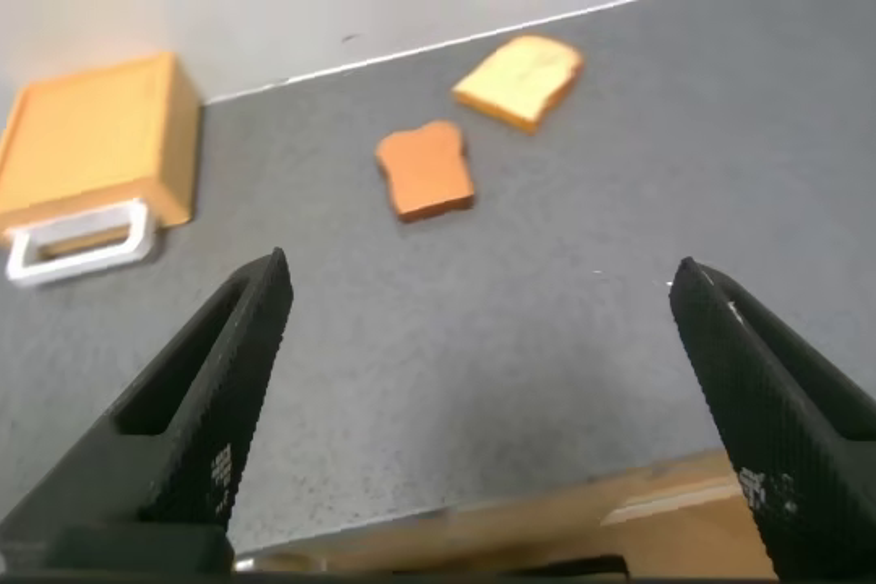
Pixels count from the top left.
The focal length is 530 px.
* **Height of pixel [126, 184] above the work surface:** 77 millimeters
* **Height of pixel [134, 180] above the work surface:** 78 millimeters
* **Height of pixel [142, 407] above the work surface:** 357 millimeters
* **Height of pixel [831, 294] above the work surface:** 0 millimeters
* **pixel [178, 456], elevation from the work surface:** 361 millimeters
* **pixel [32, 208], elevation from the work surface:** 76 millimeters
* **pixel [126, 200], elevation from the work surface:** 58 millimeters
